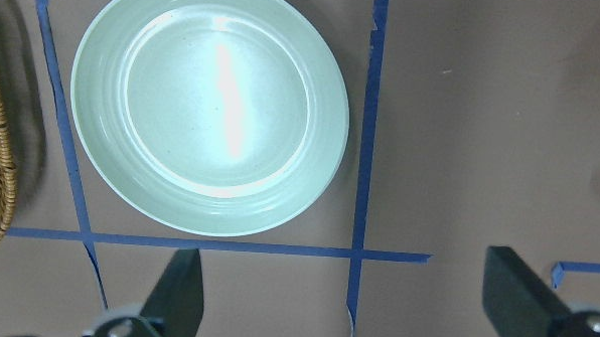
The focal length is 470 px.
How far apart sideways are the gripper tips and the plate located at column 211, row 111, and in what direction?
left 8.7 centimeters
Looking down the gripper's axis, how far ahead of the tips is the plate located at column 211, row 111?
19.8 centimeters
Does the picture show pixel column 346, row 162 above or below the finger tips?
above
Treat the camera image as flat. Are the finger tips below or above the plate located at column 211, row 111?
below
